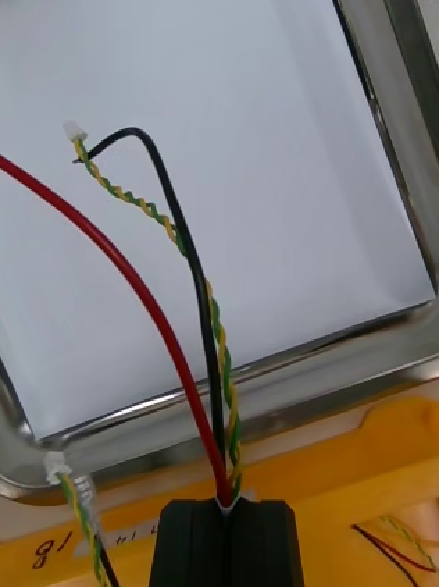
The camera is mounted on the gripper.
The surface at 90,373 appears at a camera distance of 28.0 centimeters.
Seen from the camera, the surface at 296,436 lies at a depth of 28.4 centimeters.
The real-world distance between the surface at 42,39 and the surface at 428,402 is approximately 25.0 centimeters.
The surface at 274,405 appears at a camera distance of 25.3 centimeters.
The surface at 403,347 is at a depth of 24.9 centimeters.
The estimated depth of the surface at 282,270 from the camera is 26.0 centimeters.
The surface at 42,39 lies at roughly 23.8 centimeters from the camera.
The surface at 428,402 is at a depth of 27.3 centimeters.
